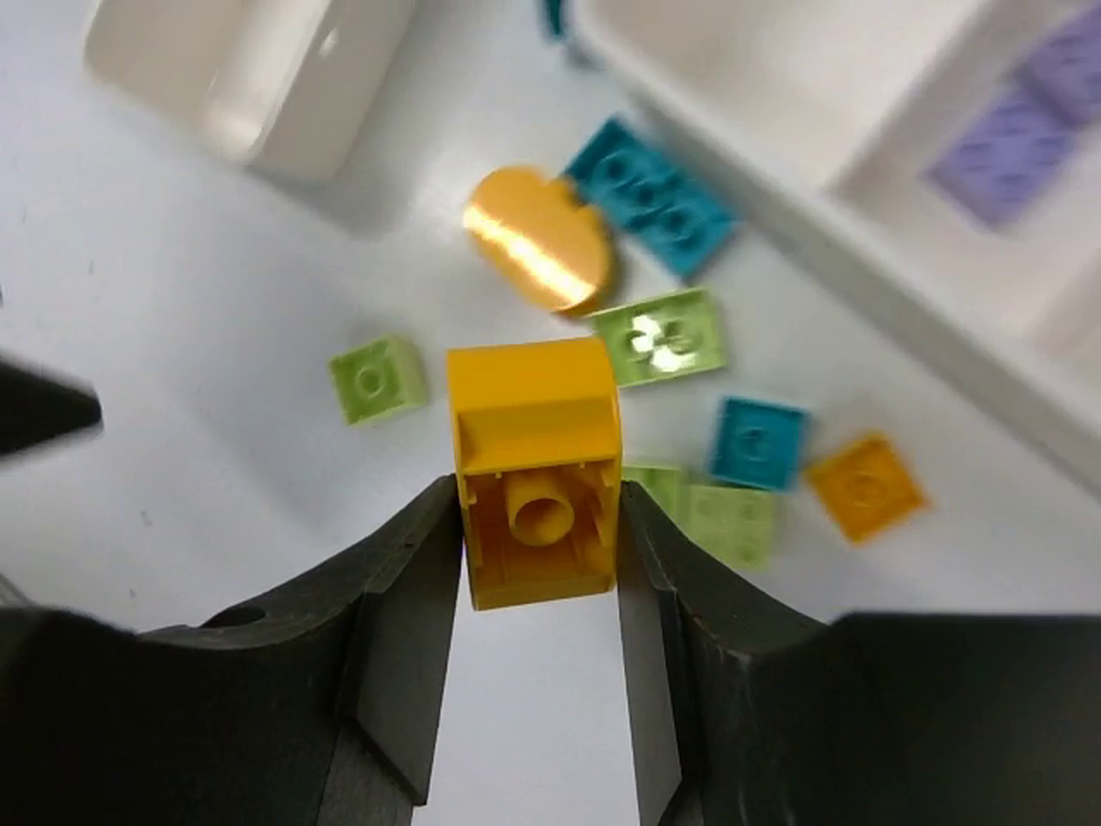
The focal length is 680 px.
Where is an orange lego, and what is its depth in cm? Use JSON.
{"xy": [534, 405], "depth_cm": 12.1}
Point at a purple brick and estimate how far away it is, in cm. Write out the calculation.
Pixel: (995, 171)
Edges: (974, 125), (1041, 192)
Size in pixels = sqrt((1041 - 974)**2 + (192 - 125)**2) = 95 px
Physical size ~ 3.4 cm
Distance from the camera = focal length * physical size / size in pixels = 680 * 3.4 / 95 = 24.3 cm
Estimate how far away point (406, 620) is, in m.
0.092
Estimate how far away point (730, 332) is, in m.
0.276
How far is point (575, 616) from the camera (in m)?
0.293
